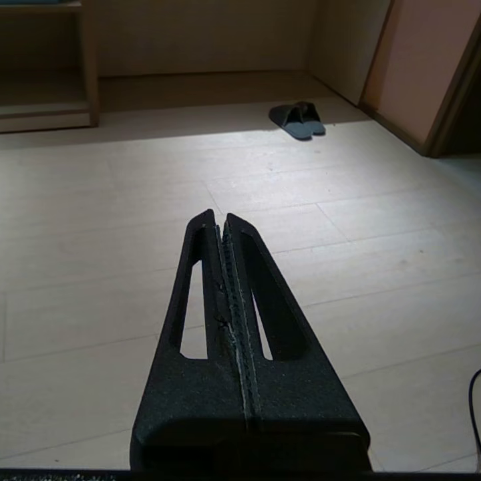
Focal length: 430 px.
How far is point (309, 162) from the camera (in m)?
1.556
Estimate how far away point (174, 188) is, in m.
1.381
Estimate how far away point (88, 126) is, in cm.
166.9
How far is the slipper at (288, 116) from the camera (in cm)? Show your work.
Physical size ≈ 19.4 cm
Edges: (275, 106), (311, 133)
Size in pixels = sqrt((311 - 275)^2 + (133 - 106)^2) = 45 px
Distance = focal length * physical size / size in pixels = 430 * 19.4 / 45 = 185.4 cm
